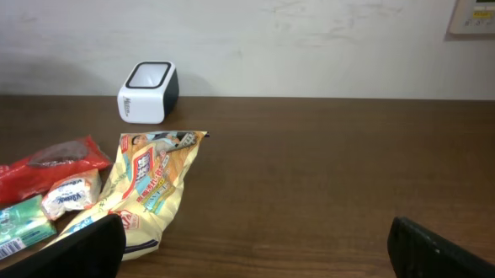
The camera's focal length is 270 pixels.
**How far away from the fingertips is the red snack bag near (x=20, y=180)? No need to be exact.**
Approximately 37 cm.

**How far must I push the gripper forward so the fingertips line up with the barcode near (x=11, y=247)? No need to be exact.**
Around 12 cm forward.

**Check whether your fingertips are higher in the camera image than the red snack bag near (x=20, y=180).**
No.

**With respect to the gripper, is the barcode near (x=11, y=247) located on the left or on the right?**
That's left.

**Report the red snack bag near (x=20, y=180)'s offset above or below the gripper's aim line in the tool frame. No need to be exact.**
It's 12 cm down.

